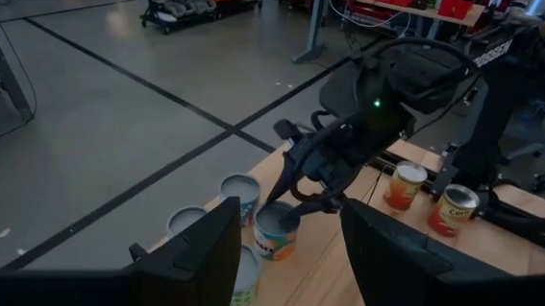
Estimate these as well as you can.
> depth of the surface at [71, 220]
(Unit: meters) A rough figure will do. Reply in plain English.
Approximately 1.7 m.
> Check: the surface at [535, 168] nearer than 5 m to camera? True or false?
True.
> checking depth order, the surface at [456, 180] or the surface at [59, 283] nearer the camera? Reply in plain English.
The nearer one is the surface at [59, 283].
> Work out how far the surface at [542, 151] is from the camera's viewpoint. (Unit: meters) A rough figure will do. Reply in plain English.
I'd say 2.4 m.
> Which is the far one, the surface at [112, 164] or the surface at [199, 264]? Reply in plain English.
That's the surface at [112, 164].
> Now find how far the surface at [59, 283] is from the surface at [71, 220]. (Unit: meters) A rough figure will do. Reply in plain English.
Roughly 2.0 m.
